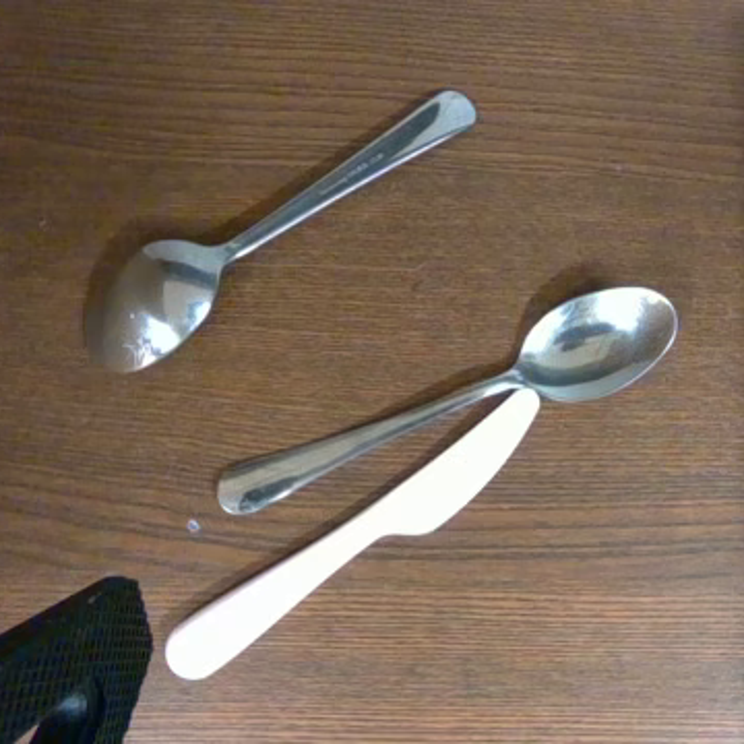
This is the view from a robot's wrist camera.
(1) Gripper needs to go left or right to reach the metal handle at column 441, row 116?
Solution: left
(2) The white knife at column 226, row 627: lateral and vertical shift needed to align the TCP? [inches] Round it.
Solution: left 4, down 5
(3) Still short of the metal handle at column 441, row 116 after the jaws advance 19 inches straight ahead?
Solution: No.
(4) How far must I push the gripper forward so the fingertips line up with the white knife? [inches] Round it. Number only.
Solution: 5
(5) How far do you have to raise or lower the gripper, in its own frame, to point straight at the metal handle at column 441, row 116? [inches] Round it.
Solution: up 2
